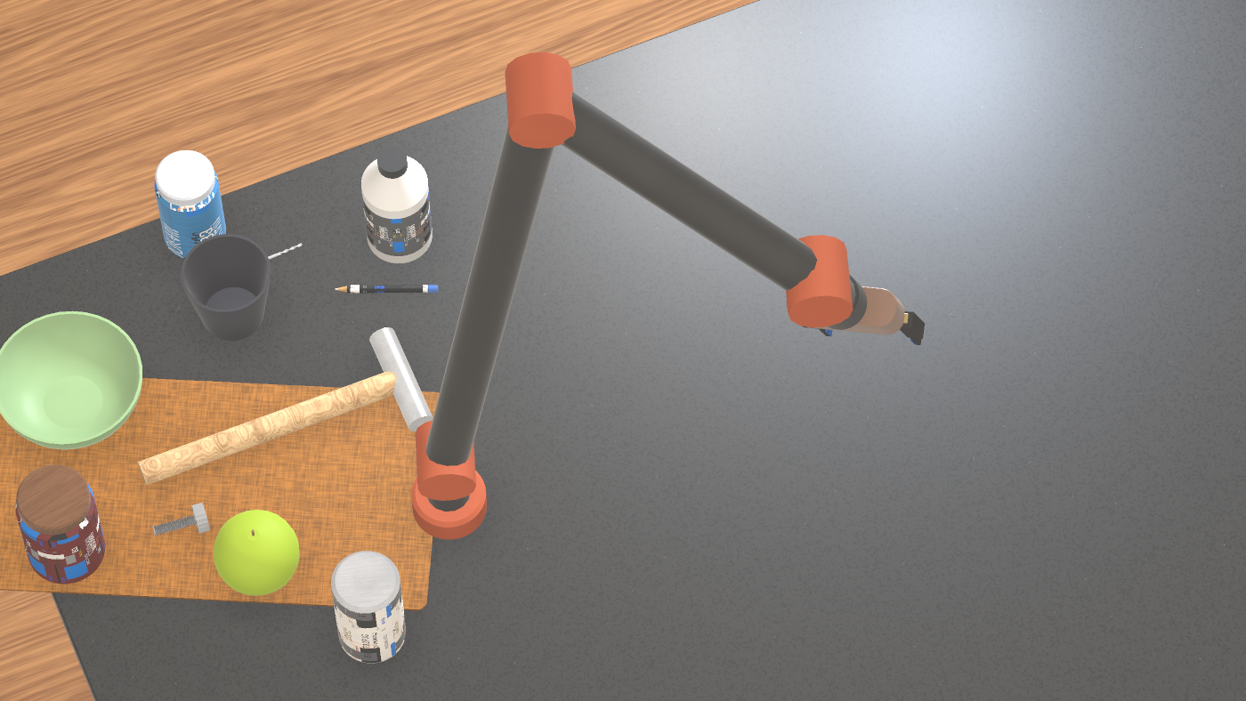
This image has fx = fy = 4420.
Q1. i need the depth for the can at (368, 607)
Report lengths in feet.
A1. Maybe 13.8 feet.

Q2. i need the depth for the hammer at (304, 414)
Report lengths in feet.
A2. Maybe 14.5 feet.

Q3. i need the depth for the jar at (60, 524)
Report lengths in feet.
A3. Maybe 14.0 feet.

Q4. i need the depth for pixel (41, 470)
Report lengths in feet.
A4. Maybe 14.0 feet.

